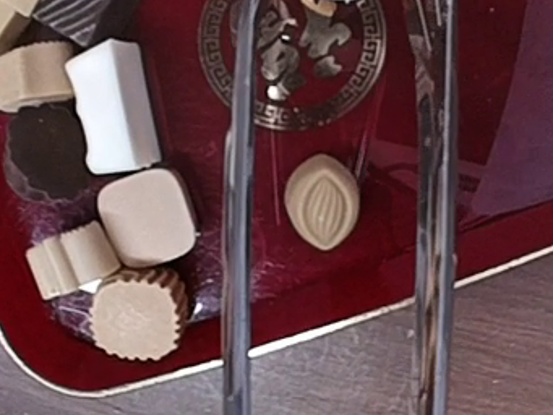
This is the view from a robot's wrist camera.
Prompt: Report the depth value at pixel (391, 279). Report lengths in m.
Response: It's about 0.159 m away.

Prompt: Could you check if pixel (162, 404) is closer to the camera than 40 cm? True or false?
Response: True

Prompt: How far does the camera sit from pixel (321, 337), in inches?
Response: It's 6.9 in away.

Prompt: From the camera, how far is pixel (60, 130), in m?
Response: It's about 0.153 m away.

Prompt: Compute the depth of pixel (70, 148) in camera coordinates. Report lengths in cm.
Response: It's about 15.3 cm away.

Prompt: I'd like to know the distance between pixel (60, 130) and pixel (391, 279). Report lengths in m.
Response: That's roughly 0.107 m.

